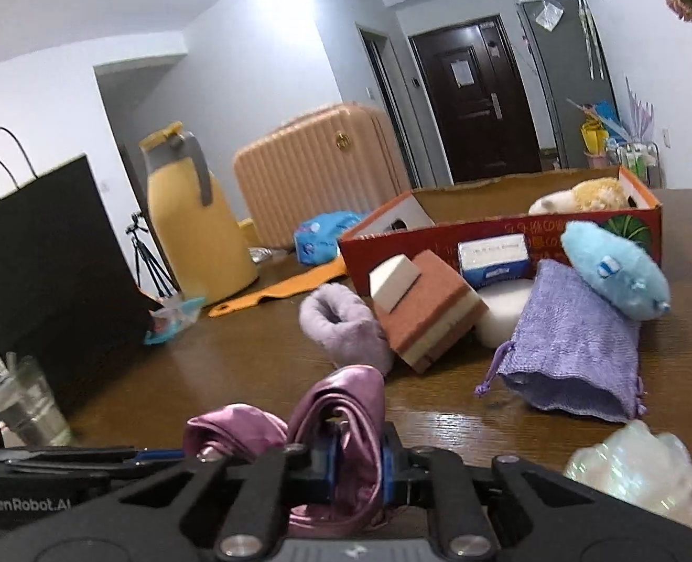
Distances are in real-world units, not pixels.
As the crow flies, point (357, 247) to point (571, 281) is 23 centimetres.
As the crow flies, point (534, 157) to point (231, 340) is 472 centimetres.
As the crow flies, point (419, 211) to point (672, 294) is 39 centimetres.
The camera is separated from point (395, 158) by 71 centimetres.
